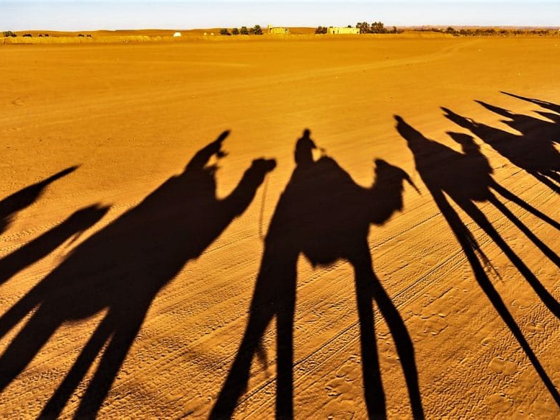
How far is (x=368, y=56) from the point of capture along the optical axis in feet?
104

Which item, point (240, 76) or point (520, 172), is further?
point (240, 76)

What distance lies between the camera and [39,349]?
3.37m

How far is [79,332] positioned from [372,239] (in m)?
3.26

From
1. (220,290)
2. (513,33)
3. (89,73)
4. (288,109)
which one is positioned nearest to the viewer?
(220,290)

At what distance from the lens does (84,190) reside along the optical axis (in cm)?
656

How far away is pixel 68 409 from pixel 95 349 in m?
0.54

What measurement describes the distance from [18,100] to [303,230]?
522 inches

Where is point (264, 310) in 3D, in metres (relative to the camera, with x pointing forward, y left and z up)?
(3.77, 0.14, -0.93)

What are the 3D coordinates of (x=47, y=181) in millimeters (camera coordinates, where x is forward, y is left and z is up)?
(6914, 3880, 469)

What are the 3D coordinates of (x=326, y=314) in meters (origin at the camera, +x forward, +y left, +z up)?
(3.70, -0.43, -0.96)

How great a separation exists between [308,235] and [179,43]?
42.5 m

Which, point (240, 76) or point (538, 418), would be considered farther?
point (240, 76)

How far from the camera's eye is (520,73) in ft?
73.4

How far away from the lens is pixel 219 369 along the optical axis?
316cm

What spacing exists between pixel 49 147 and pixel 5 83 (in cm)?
1097

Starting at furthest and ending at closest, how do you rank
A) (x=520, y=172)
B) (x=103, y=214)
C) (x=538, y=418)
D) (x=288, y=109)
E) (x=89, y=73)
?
(x=89, y=73)
(x=288, y=109)
(x=520, y=172)
(x=103, y=214)
(x=538, y=418)

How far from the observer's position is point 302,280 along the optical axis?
4.18 meters

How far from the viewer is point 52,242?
4985 mm

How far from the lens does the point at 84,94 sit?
15.6m

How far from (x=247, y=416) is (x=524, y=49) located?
45377 millimetres

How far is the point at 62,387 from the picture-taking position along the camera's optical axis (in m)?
3.03

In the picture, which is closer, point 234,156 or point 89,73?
point 234,156
